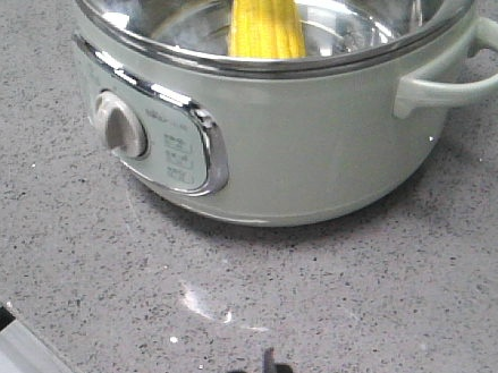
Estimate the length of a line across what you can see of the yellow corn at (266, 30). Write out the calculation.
Actual size: about 4.7 cm
Edge pixels: (229, 30), (302, 30)
Size in the image = 302 - 229 = 73 px
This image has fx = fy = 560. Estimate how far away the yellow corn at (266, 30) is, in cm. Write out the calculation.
Distance from the camera = focal length * actual size / size in the image = 560 * 4.7 / 73 = 36.1 cm
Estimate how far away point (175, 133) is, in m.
0.292
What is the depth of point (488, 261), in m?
0.360
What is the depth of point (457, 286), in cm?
35.1
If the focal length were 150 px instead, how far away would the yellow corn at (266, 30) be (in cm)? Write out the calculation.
Distance from the camera = focal length * actual size / size in the image = 150 * 4.7 / 73 = 9.7 cm
